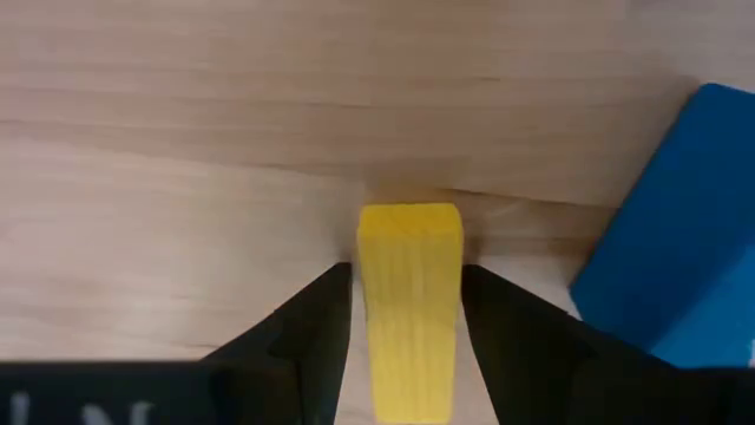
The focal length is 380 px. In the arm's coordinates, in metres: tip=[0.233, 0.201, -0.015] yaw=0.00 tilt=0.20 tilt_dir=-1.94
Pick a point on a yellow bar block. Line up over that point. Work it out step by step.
Yellow bar block: at (408, 309)
Spot straight below the gripper: (415, 279)
Error right in the picture ≈ -0.002 m
Error up in the picture ≈ 0.002 m
Picture right, in the arm's axes = (cos(yaw), sin(yaw)) = (cos(0.00), sin(0.00)) = (1.000, 0.000)
Picture up, in the arm's axes = (-sin(yaw), cos(yaw)) = (0.000, 1.000)
Move = error right · picture right + error up · picture up = -0.002 · (1.000, 0.000) + 0.002 · (0.000, 1.000) = (-0.002, 0.002) m
Goal = tip + move = (0.233, 0.201) + (-0.002, 0.002) = (0.231, 0.203) m
Distance to move = √((-0.002)² + 0.002²) = 0.003 m
Lined up before the move (within 0.02 m)? 0.003 < 0.02, so yes
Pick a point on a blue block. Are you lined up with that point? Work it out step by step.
Blue block: at (677, 255)
Spot straight below the gripper: (415, 279)
Error right in the picture ≈ 0.052 m
Error up in the picture ≈ 0.025 m
Picture right, in the arm's axes = (cos(yaw), sin(yaw)) = (cos(0.00), sin(0.00)) = (1.000, 0.000)
Picture up, in the arm's axes = (-sin(yaw), cos(yaw)) = (0.000, 1.000)
Move = error right · picture right + error up · picture up = 0.052 · (1.000, 0.000) + 0.025 · (0.000, 1.000) = (0.052, 0.025) m
Goal = tip + move = (0.233, 0.201) + (0.052, 0.025) = (0.285, 0.226) m
Distance to move = √(0.052² + 0.025²) = 0.058 m
Lined up (within 0.02 m)? 0.058 ≥ 0.02, so no
